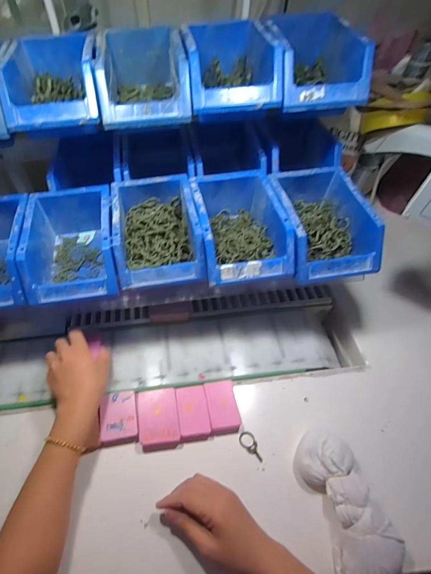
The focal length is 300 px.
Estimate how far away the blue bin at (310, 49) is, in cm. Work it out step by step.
Opposite edges: (265, 22), (366, 102)
Physical size ≈ 19.5 cm
Size in the image = √((366 − 265)² + (102 − 22)²) = 129 px
Depth = focal length × physical size / size in the image = 300 × 19.5 / 129 = 45.3 cm
